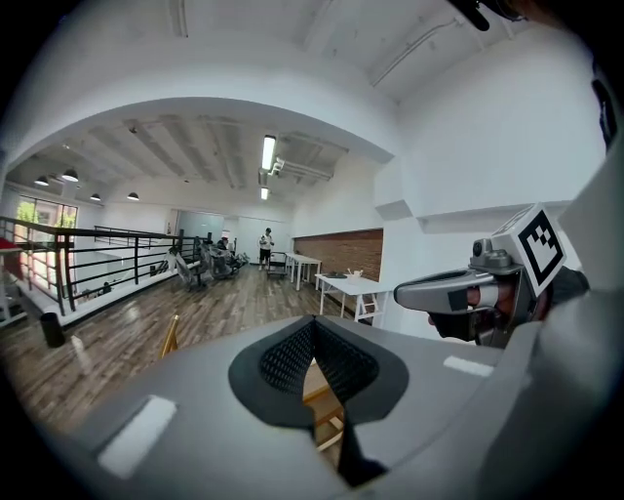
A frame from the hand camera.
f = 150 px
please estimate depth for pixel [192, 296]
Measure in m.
roughly 2.099m
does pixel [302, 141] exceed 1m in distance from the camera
yep
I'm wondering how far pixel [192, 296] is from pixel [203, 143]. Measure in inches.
roughly 148.3in
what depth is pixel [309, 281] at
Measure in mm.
roughly 4355mm
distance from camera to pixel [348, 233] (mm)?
roughly 2681mm
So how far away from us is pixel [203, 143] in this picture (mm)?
roughly 2863mm
